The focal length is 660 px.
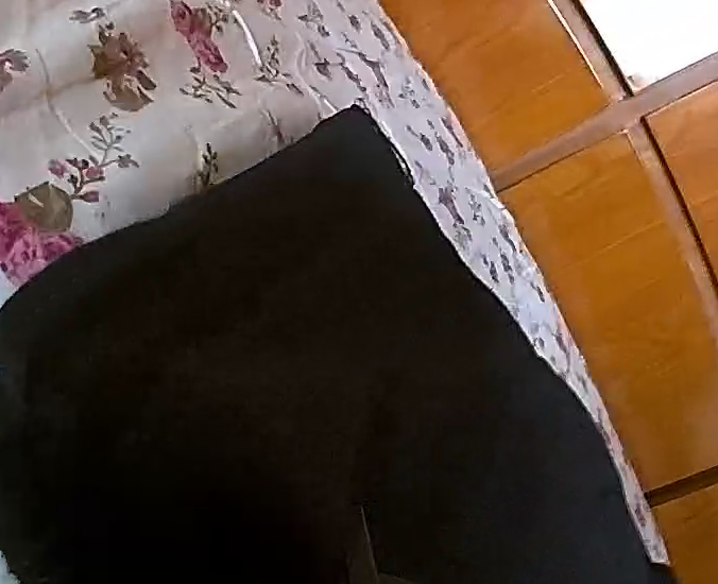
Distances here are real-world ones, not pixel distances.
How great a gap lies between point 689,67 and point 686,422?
1.180 ft

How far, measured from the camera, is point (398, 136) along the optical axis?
0.389 meters

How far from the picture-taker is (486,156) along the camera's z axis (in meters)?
0.624

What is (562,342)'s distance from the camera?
53.9 centimetres

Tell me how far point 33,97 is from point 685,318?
62.4 centimetres

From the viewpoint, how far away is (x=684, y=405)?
624 millimetres

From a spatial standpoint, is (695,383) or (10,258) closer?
(10,258)

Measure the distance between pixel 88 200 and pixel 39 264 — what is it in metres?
0.022

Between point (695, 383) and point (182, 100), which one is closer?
point (182, 100)

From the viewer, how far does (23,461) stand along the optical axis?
0.089 meters

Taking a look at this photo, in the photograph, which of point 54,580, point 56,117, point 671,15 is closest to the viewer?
point 54,580

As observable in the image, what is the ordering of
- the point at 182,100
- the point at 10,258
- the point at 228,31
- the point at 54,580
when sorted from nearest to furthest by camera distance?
the point at 54,580
the point at 10,258
the point at 182,100
the point at 228,31

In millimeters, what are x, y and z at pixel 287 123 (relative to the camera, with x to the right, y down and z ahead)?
(-25, -60, 227)

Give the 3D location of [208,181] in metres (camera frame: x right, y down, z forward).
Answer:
(-0.039, -0.029, 0.166)

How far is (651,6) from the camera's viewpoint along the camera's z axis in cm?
53.3

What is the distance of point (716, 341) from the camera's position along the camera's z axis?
1.963 ft

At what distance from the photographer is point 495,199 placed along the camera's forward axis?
0.546 meters

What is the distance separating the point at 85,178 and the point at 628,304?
590 mm

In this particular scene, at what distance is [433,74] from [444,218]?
278 mm

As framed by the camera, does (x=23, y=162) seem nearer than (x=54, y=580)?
No

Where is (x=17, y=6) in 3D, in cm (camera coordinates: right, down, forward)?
(-8.4, -7.4, 13.8)

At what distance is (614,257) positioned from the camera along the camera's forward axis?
2.008ft

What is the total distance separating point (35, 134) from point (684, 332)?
2.064ft
